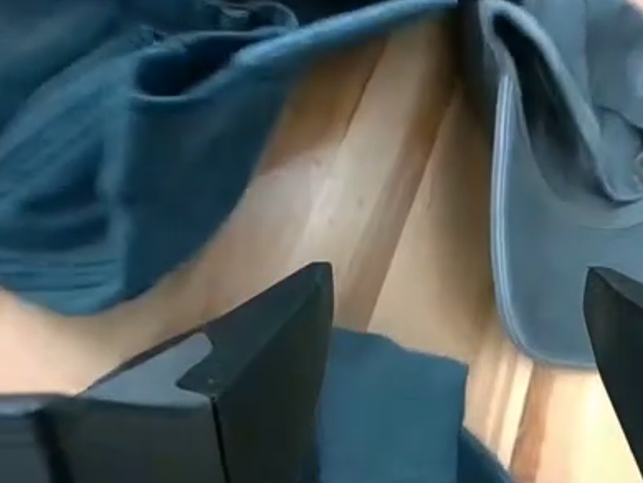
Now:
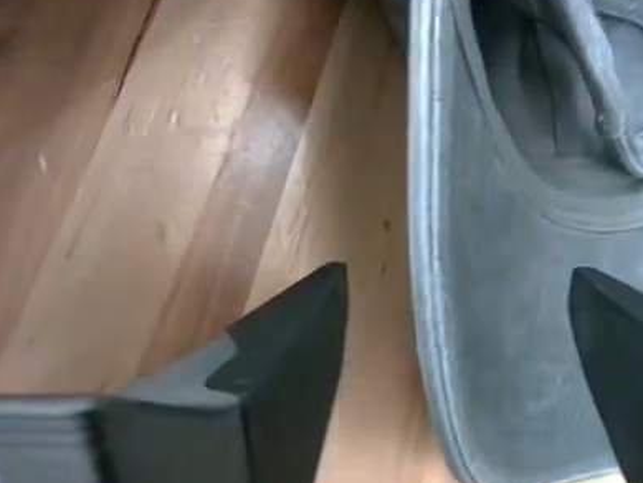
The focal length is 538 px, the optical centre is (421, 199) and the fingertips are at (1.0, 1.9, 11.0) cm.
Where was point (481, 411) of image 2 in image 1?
[528, 318]
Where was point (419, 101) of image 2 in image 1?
[498, 158]
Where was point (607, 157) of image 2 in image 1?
[598, 189]
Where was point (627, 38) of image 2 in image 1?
[613, 121]
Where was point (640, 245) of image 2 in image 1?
[621, 244]
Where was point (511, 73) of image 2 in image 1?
[541, 140]
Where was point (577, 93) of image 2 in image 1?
[579, 153]
